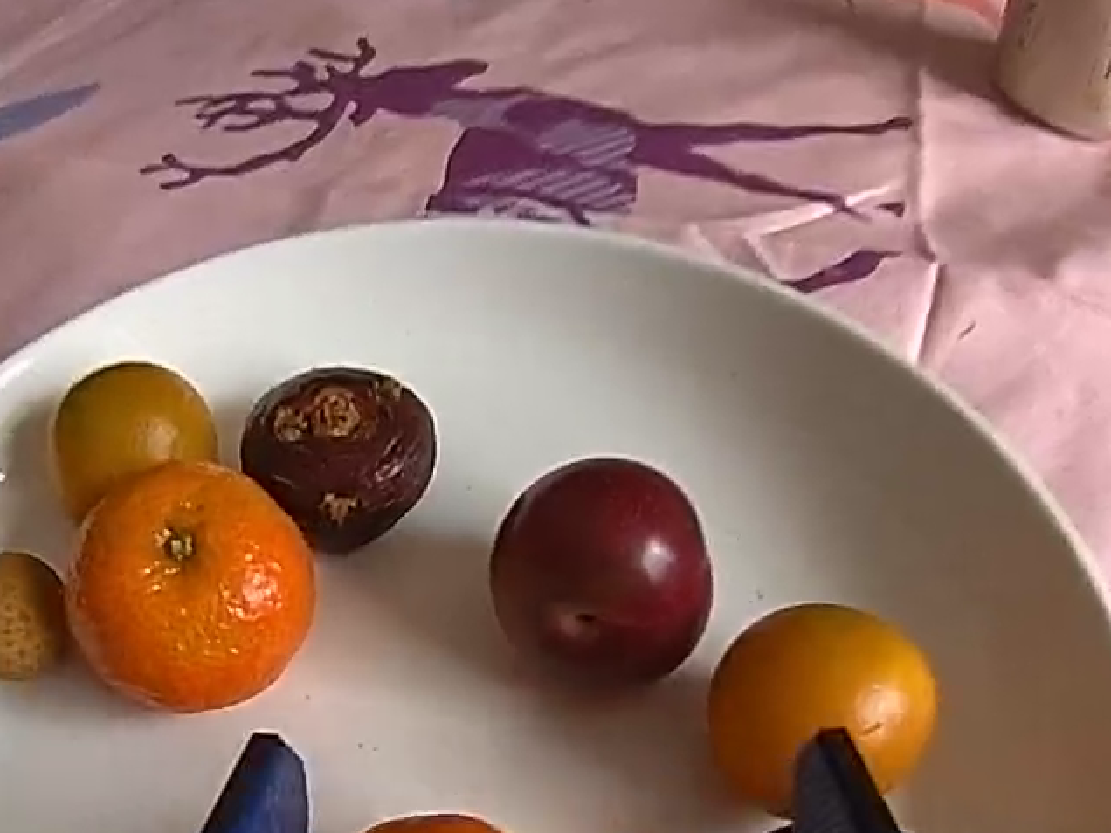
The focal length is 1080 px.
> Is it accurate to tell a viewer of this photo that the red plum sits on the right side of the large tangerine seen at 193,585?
yes
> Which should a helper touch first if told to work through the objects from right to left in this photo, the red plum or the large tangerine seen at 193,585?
the red plum
